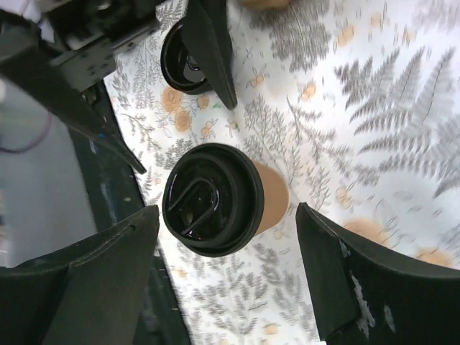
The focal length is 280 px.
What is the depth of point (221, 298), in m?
0.330
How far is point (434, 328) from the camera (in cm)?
5.4
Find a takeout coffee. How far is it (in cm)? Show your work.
Location: (224, 198)
Edges: (194, 251), (247, 158)
Size in the image = sqrt((247 - 194)^2 + (251 - 158)^2) = 107 px
Real size ≈ 8.1 cm
Depth = focal length * real size / size in the image = 280 * 8.1 / 107 = 21.2 cm
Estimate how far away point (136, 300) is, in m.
0.114
